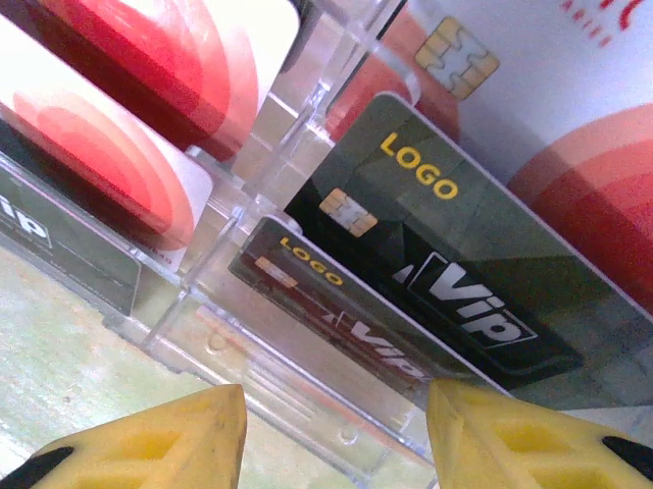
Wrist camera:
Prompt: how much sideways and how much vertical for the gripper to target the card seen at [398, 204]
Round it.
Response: Translate 0 inches to the right and 2 inches up.

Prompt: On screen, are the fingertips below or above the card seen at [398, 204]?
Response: The fingertips appear below the card seen at [398, 204] in the photo.

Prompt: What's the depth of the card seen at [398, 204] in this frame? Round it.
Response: Around 3 inches.

